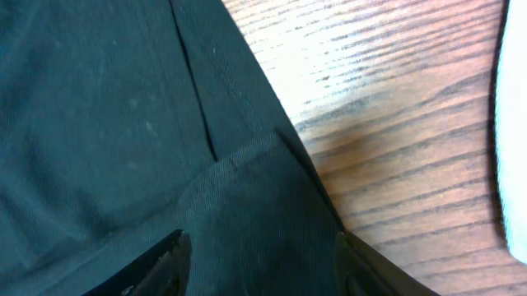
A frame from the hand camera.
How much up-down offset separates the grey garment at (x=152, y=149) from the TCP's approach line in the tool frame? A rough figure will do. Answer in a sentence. Move 1 centimeter up.
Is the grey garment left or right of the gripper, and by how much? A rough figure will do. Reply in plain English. 6 centimeters to the left to line up with the grey garment.
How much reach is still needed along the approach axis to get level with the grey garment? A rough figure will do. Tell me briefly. Something like 6 centimeters.
